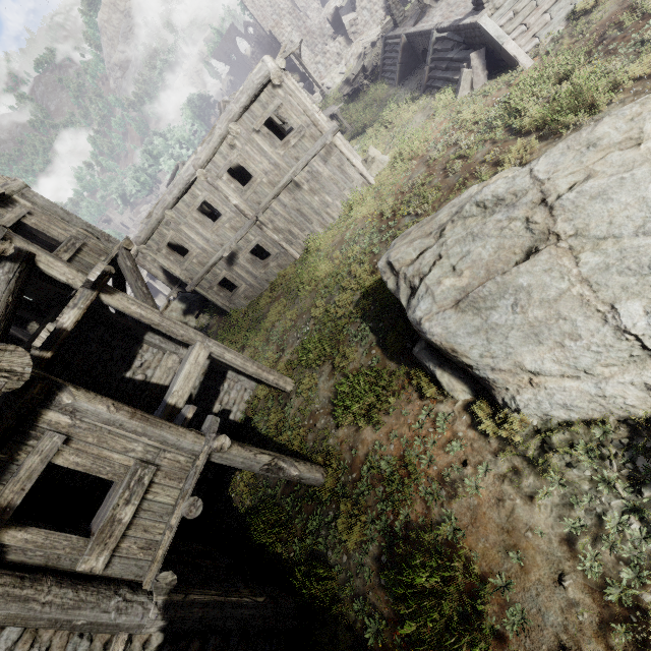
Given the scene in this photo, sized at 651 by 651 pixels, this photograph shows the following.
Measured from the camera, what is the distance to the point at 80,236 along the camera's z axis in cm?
920

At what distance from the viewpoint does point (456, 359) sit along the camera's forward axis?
5.55 meters

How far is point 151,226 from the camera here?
13828 millimetres

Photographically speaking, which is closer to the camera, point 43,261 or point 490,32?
point 43,261

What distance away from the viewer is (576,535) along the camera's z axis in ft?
13.6

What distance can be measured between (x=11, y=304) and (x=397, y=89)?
786 inches

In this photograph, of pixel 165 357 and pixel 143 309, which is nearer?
pixel 143 309

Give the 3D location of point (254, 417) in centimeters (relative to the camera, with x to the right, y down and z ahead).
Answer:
(-231, 301, 1064)

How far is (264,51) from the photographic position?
180 feet

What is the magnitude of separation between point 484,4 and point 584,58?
4.58m

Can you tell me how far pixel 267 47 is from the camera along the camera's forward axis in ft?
178

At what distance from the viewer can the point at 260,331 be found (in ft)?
45.9

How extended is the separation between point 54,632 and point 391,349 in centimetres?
709

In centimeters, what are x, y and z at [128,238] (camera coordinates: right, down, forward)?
(-615, -272, 1016)

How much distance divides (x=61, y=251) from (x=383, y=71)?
2167 centimetres

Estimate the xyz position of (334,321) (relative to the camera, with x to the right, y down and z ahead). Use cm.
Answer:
(28, -11, 1048)

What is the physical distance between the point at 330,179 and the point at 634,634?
549 inches

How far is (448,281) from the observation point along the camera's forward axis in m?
5.68

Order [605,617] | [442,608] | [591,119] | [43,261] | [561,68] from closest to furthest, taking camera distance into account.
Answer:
[605,617] < [442,608] < [43,261] < [591,119] < [561,68]

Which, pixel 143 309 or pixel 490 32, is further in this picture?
pixel 490 32

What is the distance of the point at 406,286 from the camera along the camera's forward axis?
21.0 feet

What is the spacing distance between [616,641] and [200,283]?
53.2 feet

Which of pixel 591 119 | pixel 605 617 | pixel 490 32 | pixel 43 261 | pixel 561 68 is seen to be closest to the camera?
pixel 605 617
